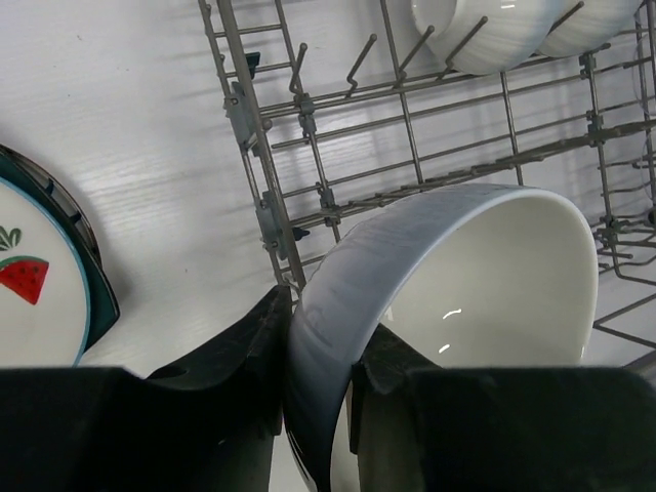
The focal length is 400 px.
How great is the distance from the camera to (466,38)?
284mm

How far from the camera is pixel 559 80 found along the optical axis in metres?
0.41

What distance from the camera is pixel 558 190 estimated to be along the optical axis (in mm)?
447

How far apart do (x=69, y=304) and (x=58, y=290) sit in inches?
0.48

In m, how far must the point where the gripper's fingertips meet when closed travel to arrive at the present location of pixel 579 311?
0.10

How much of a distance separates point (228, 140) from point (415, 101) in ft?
0.59

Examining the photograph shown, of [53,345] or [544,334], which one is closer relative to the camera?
[544,334]

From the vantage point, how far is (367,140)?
0.37 meters

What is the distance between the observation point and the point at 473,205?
10.6 cm

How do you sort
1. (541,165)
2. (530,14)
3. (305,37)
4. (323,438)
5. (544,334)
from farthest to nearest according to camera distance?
(541,165)
(305,37)
(530,14)
(544,334)
(323,438)

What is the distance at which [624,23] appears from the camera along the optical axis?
0.31 m

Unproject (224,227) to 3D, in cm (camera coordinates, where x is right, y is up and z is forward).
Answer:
(-9.0, 2.1, 34.0)

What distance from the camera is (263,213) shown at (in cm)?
26.9

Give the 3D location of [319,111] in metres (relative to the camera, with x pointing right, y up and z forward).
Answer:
(-0.010, 0.123, 0.352)

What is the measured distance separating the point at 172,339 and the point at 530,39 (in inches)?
14.22

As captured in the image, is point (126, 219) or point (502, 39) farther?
point (126, 219)

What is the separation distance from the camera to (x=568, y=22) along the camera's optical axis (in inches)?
12.14

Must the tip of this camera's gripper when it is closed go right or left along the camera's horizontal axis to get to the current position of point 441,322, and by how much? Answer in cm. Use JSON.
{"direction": "right", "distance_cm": 5.6}

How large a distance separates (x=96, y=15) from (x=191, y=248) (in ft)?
0.60

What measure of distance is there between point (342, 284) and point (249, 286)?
262 mm

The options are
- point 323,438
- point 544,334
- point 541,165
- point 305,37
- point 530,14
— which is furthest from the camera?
point 541,165

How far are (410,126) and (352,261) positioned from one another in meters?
0.29

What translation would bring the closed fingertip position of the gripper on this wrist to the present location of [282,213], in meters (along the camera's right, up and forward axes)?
(-0.018, 0.035, 0.049)

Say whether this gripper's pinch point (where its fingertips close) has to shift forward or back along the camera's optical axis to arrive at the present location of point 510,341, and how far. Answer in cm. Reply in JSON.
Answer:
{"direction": "forward", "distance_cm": 2.3}

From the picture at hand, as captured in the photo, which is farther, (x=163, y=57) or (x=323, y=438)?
(x=163, y=57)

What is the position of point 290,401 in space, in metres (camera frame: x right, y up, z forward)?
(-0.011, -0.039, 0.104)

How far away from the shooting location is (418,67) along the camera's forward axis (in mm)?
373
